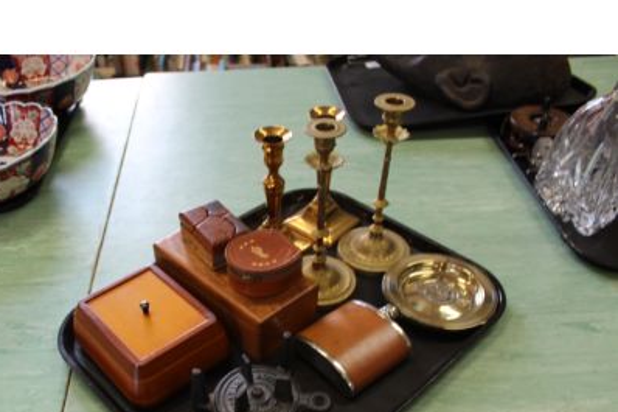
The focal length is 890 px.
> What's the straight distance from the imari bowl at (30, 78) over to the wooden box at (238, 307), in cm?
approximately 72.8cm
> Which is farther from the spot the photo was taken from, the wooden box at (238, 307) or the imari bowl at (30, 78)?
the imari bowl
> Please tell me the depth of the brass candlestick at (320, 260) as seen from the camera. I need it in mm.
approximately 1004mm
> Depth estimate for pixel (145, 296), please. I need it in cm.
approximately 92.3cm
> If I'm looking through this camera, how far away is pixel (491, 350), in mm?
approximately 952mm
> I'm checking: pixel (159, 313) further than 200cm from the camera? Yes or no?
no
